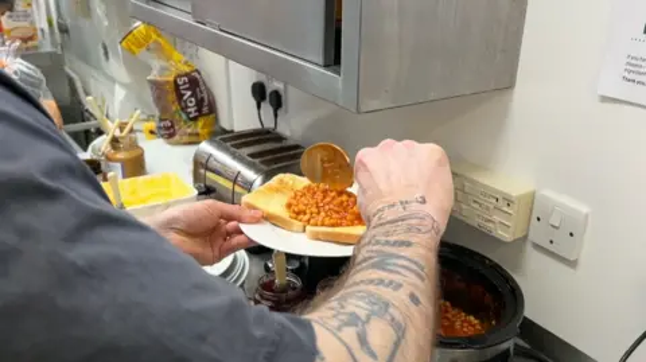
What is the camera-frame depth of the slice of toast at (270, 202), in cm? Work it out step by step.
Opposite edges: (241, 202), (308, 181)
Physical size parallel to the image plane ~ 11.5 cm
Size in pixels = sqrt((308 - 241)**2 + (202 - 181)**2) = 70 px
Focal length ~ 620 px
Depth = focal length * physical size / size in pixels = 620 * 11.5 / 70 = 101.9 cm
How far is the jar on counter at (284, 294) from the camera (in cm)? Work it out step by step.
Opposite edges: (254, 292), (304, 292)
Physical size parallel to the image plane ~ 8.1 cm
Size in pixels = 304 - 254 = 50 px
Depth = focal length * physical size / size in pixels = 620 * 8.1 / 50 = 100.4 cm
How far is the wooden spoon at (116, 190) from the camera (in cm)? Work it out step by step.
Opposite edges: (111, 171), (120, 208)
Physical size parallel to the image plane ~ 7.4 cm
Size in pixels = sqrt((120 - 111)**2 + (208 - 171)**2) = 38 px
Depth = focal length * physical size / size in pixels = 620 * 7.4 / 38 = 120.7 cm
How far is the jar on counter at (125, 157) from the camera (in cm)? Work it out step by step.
Opposite edges: (125, 135), (125, 178)
Physical size parallel to the image plane ~ 10.2 cm
Size in pixels = 178 - 135 = 43 px
Depth = focal length * physical size / size in pixels = 620 * 10.2 / 43 = 147.1 cm
